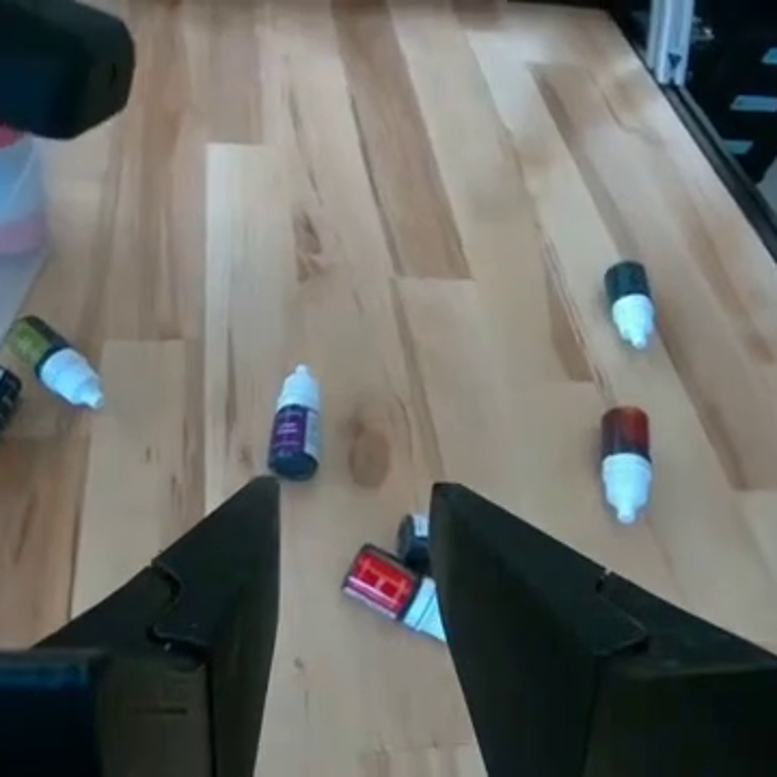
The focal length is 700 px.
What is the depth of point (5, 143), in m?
0.291
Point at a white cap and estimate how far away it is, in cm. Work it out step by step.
Position in the image: (67, 374)
Edges: (50, 357), (101, 407)
Span in pixels = sqrt((101 - 50)**2 + (407 - 357)**2) = 71 px
Real span ~ 2.9 cm
Depth = focal length * real span / span in pixels = 700 * 2.9 / 71 = 28.6 cm
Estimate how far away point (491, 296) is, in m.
0.367
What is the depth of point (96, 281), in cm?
34.2
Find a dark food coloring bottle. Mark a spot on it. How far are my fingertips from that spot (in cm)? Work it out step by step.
Where the fingertips would meet: at (369, 517), depth ~ 11.0 cm
Dark food coloring bottle: at (292, 456), depth ~ 27.4 cm
Ahead = object depth - fingertip depth = 27.4 - 11.0 = 16.4 cm
Right of the fingertips ~ -1.5 cm
Down from the fingertips ~ 0.5 cm
Straight-line distance = sqrt(ahead**2 + right**2 + down**2) = sqrt(16.4**2 + (-1.5)**2 + 0.5**2) = 16.5 cm
